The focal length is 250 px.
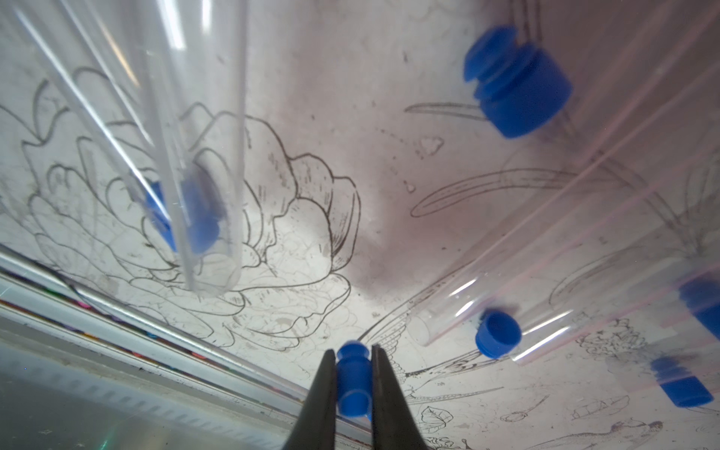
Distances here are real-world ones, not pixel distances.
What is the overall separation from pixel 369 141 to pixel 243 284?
8.3 centimetres

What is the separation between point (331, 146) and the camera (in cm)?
7.5

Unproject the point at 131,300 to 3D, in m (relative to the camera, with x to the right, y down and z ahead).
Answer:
(-0.110, 0.037, 0.124)

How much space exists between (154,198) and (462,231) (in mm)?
101

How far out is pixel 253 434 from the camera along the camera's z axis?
9.17 inches

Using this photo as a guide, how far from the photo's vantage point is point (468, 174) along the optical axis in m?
0.08

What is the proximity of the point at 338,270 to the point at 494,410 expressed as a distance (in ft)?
0.61

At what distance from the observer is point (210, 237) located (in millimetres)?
85

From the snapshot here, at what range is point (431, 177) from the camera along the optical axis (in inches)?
3.18

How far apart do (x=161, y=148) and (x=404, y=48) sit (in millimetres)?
75

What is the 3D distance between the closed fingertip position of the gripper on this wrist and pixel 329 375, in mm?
20

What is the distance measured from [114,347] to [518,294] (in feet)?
0.75

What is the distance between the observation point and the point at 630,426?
0.690 feet

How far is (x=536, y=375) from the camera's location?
6.29 inches

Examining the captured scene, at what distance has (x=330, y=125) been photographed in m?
0.07

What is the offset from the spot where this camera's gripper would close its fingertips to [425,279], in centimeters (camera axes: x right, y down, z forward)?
(3.0, -2.7, 1.4)

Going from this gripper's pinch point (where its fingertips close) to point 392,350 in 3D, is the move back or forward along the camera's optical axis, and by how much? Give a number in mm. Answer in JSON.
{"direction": "forward", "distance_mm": 51}

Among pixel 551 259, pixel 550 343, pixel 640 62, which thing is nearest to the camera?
pixel 640 62

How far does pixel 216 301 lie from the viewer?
123 millimetres

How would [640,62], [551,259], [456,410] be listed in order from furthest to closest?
1. [456,410]
2. [551,259]
3. [640,62]

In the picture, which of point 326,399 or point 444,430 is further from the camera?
point 444,430

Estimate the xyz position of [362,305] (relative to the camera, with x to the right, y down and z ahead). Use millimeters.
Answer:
(4, 38, 121)

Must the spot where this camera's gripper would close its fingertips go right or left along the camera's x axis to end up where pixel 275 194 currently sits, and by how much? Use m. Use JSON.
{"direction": "left", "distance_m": 0.027}

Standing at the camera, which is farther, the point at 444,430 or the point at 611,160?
the point at 444,430

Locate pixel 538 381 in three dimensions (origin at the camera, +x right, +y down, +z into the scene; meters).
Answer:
(0.120, 0.098, 0.164)
